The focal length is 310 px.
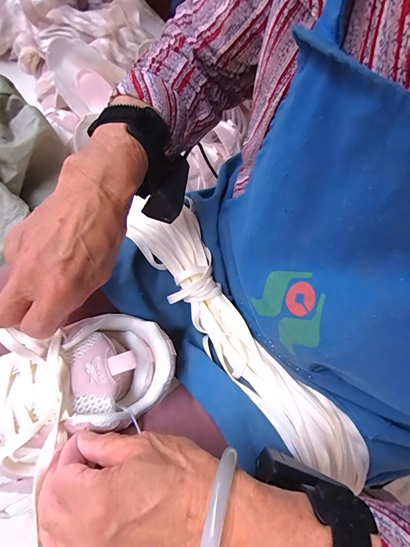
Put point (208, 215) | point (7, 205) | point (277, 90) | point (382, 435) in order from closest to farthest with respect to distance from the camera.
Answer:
point (277, 90)
point (382, 435)
point (208, 215)
point (7, 205)

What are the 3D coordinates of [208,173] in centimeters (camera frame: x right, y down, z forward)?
(0.8, -20.4, 62.8)

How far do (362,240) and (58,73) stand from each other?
82.4cm

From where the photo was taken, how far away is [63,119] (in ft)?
2.49

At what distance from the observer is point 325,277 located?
21.2 centimetres

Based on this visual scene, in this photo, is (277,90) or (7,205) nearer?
(277,90)

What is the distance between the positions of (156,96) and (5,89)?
0.63m

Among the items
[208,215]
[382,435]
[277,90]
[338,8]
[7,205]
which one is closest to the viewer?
[338,8]

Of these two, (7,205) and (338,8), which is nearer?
(338,8)

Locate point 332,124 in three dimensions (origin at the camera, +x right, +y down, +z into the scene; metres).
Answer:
(0.074, -0.086, 0.179)

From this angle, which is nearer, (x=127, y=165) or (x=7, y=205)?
(x=127, y=165)

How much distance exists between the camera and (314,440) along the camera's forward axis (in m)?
0.27

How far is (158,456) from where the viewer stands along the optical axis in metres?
0.18

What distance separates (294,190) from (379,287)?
3.26 inches

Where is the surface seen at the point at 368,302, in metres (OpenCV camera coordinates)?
(0.097, 0.017, 0.184)

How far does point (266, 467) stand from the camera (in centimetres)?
24.1

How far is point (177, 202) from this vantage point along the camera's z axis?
0.28m

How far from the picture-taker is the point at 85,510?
0.16 m

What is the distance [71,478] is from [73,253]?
0.14 metres

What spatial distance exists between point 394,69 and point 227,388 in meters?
0.26

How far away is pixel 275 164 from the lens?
219 millimetres

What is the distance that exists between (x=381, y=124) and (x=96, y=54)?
78.6 cm

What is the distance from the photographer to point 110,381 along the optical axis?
255 mm
